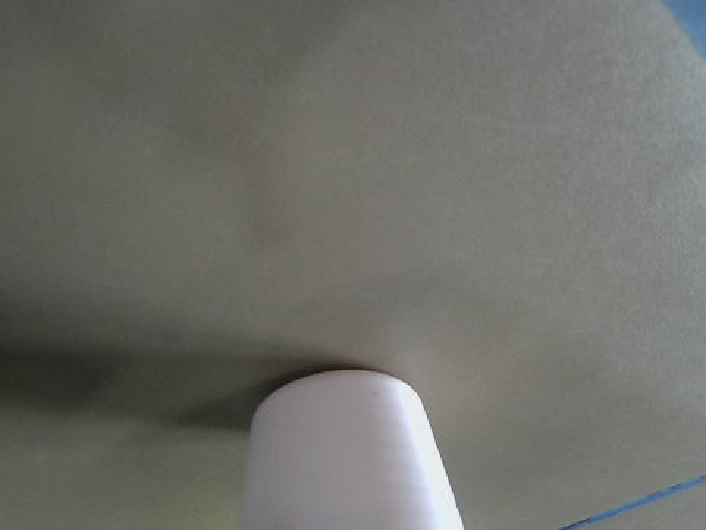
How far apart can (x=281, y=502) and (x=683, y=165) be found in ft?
0.443

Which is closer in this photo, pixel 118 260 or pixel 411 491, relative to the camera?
pixel 118 260

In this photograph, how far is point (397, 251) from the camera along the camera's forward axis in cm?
17.5

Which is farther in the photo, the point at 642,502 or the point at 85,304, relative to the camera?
the point at 642,502

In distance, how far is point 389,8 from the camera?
11.9 centimetres

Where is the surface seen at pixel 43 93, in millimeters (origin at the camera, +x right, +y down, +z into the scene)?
(-58, -32, 127)

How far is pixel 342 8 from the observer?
0.389 feet

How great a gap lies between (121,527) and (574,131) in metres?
0.265

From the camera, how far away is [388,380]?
8.60 inches

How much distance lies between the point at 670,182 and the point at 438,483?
0.345 ft

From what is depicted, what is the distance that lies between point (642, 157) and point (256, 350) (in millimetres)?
119

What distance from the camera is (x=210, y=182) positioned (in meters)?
0.149

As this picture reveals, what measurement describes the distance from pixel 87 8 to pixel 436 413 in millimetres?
186

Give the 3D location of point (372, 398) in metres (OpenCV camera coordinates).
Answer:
(0.006, 0.041, 0.209)

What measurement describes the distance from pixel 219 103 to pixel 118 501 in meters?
0.210

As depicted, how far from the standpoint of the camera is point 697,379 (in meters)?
0.253

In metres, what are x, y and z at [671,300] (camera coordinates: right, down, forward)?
(0.098, 0.011, 0.207)

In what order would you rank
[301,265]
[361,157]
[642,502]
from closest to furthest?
[361,157] < [301,265] < [642,502]

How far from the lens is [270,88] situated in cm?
13.1

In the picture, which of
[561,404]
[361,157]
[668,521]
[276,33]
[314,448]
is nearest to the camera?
[276,33]

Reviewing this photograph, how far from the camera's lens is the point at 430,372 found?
0.227 meters

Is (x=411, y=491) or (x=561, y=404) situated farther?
(x=561, y=404)

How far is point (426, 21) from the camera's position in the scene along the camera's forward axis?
0.401ft
